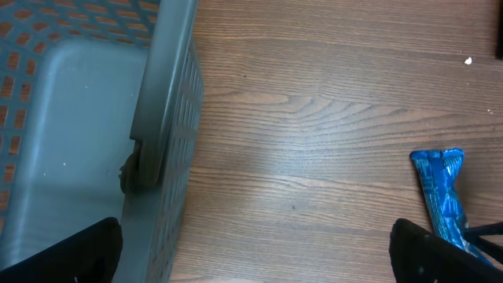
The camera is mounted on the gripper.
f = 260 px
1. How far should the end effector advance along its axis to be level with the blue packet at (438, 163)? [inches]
9.9 in
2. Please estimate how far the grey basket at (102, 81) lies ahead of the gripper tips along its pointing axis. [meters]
0.317 m
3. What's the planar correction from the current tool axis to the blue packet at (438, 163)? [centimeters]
27.5 cm right, then 12.1 cm down
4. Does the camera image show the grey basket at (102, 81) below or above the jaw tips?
above
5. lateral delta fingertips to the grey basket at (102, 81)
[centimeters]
23.1 cm left
